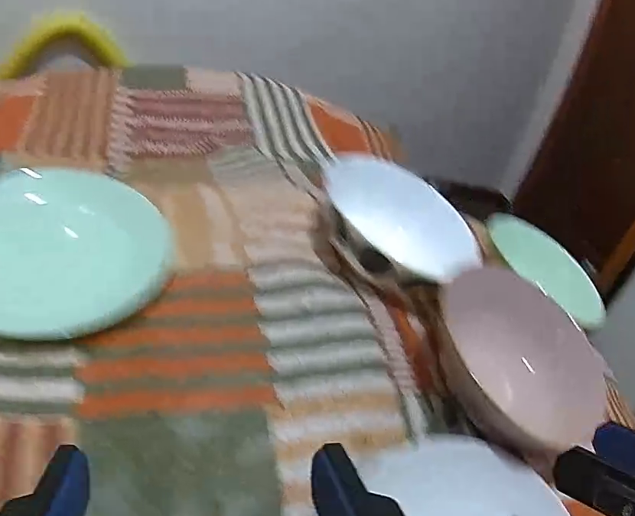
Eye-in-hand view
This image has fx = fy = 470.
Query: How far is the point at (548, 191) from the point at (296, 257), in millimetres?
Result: 2159 mm
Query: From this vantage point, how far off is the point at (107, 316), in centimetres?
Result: 26.1 cm
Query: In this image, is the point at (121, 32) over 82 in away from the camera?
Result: No
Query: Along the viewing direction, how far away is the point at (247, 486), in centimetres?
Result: 22.0 cm
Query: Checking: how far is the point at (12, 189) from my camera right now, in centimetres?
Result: 32.7 cm
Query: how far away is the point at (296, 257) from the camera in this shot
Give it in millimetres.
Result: 362 mm
